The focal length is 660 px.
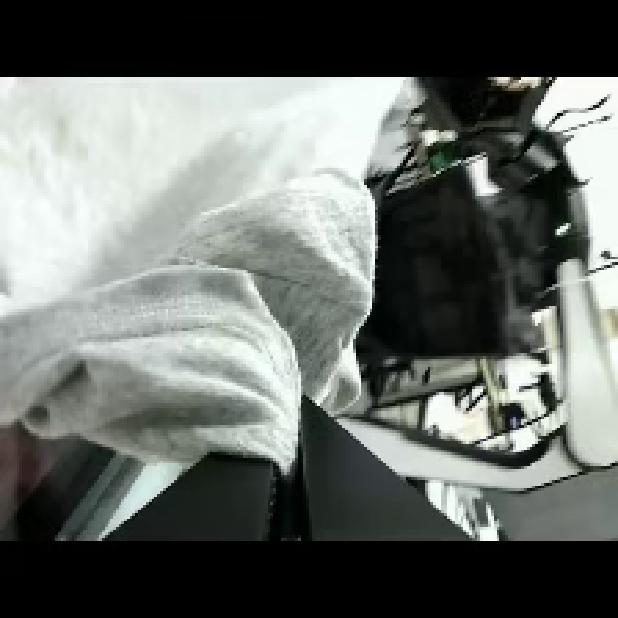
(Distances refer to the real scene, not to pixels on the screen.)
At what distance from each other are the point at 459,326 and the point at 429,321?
0.08 meters

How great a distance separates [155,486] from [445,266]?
125.5 centimetres

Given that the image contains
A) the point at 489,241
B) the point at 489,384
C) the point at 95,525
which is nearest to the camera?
the point at 95,525

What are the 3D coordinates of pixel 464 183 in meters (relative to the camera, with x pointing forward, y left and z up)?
(1.659, -0.442, 0.342)

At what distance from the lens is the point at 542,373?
3.24 metres

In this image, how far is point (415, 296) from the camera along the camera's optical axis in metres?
1.79

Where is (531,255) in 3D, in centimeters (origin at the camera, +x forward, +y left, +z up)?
(167.6, -61.4, 16.3)

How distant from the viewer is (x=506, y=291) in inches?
65.42

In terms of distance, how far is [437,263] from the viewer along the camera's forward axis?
1743mm

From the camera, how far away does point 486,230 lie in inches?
64.90

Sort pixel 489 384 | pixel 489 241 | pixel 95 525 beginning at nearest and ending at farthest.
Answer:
pixel 95 525 < pixel 489 241 < pixel 489 384

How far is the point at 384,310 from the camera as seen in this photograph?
1.84 m

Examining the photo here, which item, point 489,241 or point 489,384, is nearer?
point 489,241

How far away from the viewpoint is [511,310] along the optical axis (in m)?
1.69

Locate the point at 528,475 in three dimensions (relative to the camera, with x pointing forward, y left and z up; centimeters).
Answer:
(75.8, -27.5, -17.9)

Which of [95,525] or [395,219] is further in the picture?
[395,219]

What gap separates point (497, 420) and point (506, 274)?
160.7cm

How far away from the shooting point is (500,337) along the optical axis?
5.626 feet

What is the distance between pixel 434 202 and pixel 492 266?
0.22 meters

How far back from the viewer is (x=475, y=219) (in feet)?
5.46

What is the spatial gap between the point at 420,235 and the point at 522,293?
299mm

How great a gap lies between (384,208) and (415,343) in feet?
1.25
